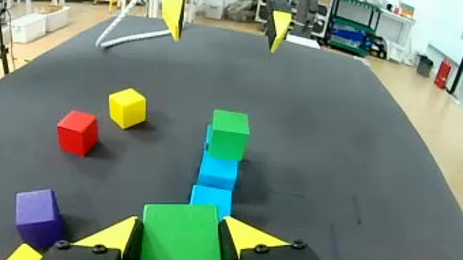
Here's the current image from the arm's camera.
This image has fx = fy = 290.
Operator: Seen from the wrist camera, is moving the purple cube @ (x=38, y=218) toward the blue cube @ (x=202, y=195) a move to the right or to the left? Format: JSON
Robot: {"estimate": "right"}
Operator: Based on the image, is the green cube @ (x=229, y=130) less than 1cm across? Format: JSON
Robot: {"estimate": false}
Operator: To reach the green cube @ (x=229, y=130), which way would the purple cube @ (x=38, y=218) need to slide across the image, right or left? Format: JSON
Robot: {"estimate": "right"}
